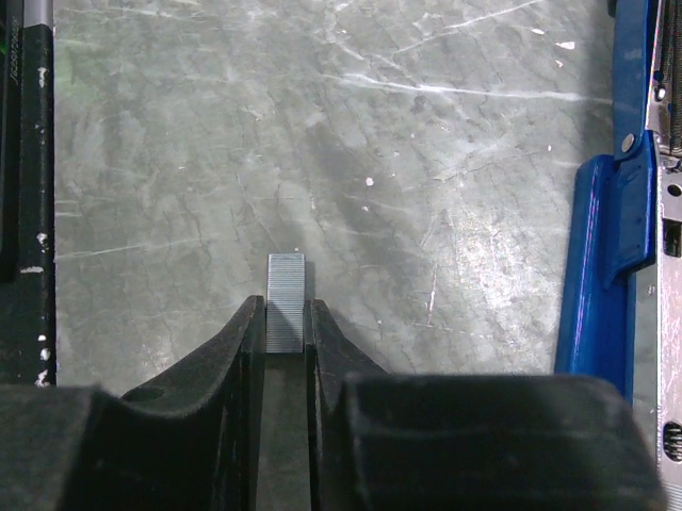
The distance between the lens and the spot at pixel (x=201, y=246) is 0.161 m.
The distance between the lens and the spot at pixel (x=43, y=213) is 0.163 m.
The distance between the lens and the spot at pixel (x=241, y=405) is 0.087 m.
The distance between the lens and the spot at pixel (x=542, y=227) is 0.166 m.
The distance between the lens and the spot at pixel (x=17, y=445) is 0.030 m.
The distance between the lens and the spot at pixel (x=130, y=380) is 0.146 m.
